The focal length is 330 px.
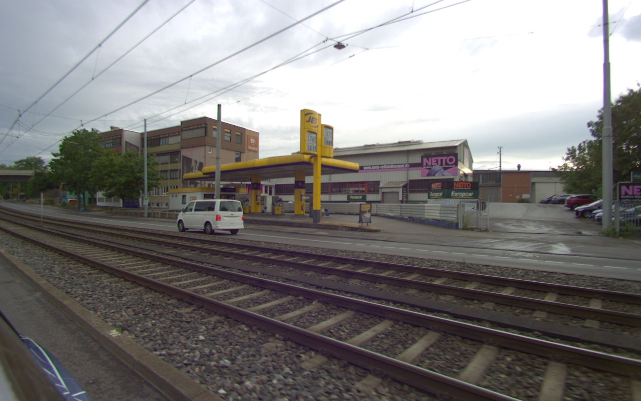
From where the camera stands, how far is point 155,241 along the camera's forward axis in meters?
13.7

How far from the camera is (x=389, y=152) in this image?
165ft

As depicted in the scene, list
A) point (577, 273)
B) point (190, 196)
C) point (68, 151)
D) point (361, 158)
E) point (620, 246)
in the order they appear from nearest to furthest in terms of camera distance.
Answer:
point (577, 273) < point (620, 246) < point (190, 196) < point (361, 158) < point (68, 151)

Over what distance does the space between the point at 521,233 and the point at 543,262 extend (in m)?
11.1

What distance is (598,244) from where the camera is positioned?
47.0ft

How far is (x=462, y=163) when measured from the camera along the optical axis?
49.6m

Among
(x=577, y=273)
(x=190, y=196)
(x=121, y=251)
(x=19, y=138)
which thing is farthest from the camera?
(x=190, y=196)

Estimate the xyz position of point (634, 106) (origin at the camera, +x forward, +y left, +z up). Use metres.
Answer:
(29.86, -28.57, 8.11)

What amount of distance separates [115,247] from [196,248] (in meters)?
2.73

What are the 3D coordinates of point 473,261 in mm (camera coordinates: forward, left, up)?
(9839, -4665, -1774)

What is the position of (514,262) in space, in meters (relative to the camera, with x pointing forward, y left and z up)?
(9.87, -5.91, -1.82)

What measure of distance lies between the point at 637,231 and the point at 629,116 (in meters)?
18.6

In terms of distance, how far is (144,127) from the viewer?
1649 inches

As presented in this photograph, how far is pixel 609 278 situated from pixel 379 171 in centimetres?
4563

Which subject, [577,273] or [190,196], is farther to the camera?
[190,196]

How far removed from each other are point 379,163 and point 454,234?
3363 centimetres

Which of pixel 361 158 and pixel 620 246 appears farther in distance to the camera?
pixel 361 158

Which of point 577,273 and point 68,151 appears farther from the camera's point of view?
point 68,151

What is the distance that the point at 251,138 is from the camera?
226 feet

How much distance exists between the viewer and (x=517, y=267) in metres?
8.72

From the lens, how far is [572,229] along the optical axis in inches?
942

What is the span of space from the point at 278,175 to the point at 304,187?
16.4ft

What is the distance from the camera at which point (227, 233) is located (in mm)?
17086
